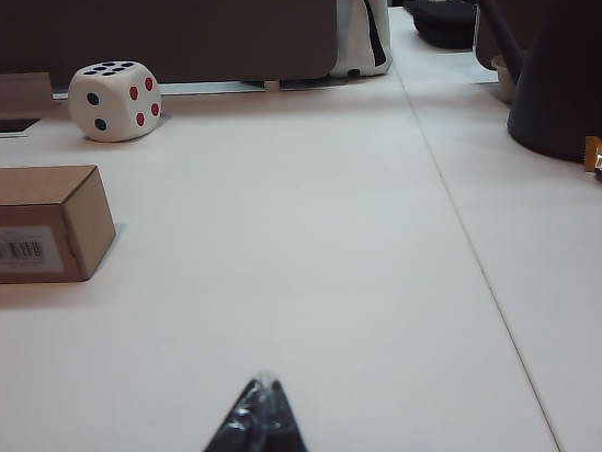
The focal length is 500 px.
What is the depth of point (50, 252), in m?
0.36
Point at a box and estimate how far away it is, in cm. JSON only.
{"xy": [33, 224], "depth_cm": 35.5}
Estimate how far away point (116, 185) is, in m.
0.51
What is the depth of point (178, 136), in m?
0.63
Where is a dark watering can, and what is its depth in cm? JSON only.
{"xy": [583, 79], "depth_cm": 49.0}
